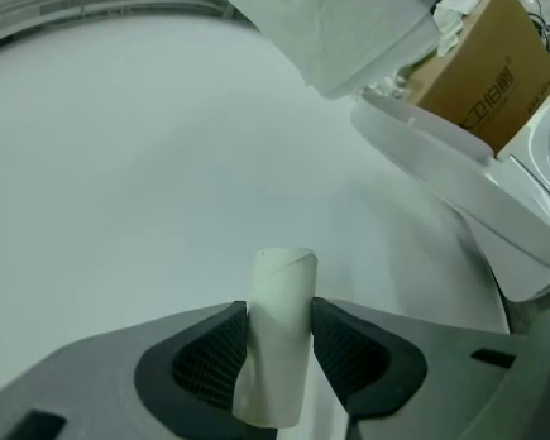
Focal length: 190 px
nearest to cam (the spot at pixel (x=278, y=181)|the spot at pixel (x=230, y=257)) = the spot at pixel (x=230, y=257)
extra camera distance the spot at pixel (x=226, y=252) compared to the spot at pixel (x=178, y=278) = 3.9 cm
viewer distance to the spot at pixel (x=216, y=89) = 44.3 cm
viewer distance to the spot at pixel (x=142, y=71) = 37.7 cm
